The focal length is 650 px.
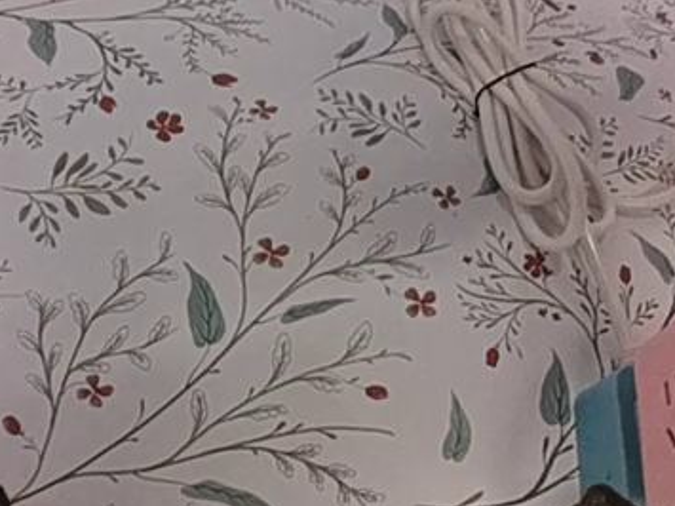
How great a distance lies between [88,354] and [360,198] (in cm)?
12.9

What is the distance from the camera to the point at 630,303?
0.272 m

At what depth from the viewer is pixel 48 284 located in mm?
234

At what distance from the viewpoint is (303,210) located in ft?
0.883

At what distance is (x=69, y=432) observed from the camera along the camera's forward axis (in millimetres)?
208

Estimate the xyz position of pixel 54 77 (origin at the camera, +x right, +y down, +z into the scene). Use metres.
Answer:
(-0.137, -0.084, 0.284)

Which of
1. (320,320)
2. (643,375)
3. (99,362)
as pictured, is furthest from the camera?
(320,320)

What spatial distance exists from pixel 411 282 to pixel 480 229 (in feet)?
0.142

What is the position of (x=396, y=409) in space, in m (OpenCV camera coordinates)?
(0.022, 0.057, 0.233)

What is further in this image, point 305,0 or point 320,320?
point 305,0

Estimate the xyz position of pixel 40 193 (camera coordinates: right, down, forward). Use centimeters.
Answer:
(-12.5, -2.4, 25.3)

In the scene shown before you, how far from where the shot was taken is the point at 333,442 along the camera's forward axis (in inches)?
8.79

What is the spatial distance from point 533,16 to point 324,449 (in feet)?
0.936

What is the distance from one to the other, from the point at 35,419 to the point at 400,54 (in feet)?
0.807

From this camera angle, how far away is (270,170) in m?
0.277

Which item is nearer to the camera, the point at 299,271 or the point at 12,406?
the point at 12,406

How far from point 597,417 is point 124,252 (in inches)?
7.52

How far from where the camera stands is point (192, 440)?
215 millimetres

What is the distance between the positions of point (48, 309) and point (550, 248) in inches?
8.07

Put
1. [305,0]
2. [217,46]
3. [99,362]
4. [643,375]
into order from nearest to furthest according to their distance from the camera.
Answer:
[643,375] → [99,362] → [217,46] → [305,0]

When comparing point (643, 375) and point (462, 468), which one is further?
point (462, 468)

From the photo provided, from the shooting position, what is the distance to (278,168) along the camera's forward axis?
0.911 ft

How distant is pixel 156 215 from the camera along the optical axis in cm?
25.7
